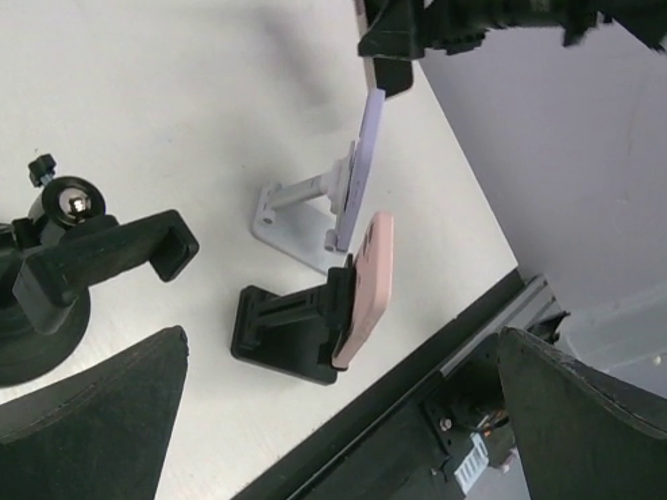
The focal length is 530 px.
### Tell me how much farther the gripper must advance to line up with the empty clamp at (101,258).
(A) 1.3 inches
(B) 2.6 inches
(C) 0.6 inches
(B)

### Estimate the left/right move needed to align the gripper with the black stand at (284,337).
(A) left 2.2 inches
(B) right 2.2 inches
(A)

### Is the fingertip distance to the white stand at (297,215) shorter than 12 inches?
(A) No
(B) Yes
(A)

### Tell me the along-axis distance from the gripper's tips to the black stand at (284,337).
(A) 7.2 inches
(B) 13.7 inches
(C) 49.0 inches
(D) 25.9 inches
(A)

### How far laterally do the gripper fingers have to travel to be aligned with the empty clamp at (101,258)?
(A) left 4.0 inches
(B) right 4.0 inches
(A)

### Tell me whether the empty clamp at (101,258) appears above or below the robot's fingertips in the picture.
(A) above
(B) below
(A)

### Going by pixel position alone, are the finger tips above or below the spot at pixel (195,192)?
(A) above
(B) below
(B)

